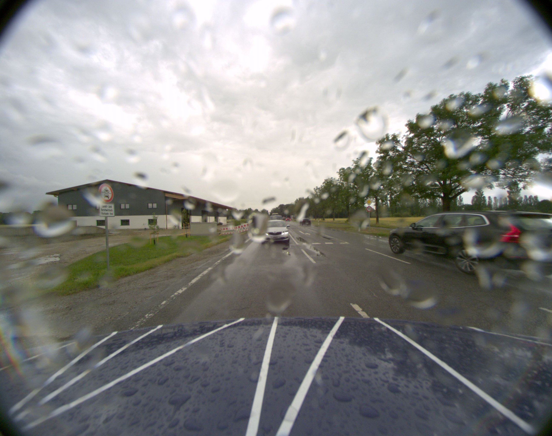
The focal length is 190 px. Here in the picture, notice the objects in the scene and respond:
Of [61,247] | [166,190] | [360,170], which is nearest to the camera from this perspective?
[61,247]

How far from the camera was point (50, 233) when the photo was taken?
1056 inches

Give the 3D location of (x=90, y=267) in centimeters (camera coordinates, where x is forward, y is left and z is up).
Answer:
(890, 858, -218)

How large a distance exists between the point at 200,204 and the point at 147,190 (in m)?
20.5

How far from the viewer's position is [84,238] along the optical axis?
2307cm

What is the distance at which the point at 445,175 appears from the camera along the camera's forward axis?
14973 mm

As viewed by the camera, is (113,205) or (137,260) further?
(113,205)

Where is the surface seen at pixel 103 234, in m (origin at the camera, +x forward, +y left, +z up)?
(26.45, 23.67, -1.97)

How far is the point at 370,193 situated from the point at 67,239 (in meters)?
40.5

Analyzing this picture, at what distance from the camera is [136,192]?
41.1 meters

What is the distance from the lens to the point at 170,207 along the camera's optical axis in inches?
1704

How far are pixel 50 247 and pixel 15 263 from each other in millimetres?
8066

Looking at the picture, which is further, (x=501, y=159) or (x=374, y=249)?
(x=501, y=159)

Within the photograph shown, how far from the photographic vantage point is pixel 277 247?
36.9ft

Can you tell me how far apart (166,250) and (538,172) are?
27.7 metres

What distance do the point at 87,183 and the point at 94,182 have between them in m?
1.31

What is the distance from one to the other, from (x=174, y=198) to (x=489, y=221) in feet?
165

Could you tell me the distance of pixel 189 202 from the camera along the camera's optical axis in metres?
52.8

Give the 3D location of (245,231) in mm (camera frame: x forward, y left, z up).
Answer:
(26023, 4245, -1562)

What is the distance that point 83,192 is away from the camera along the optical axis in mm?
40848

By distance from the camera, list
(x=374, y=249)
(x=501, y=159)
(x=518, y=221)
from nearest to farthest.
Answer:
(x=518, y=221), (x=374, y=249), (x=501, y=159)

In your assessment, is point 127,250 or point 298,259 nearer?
point 298,259

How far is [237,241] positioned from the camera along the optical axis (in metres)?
15.5
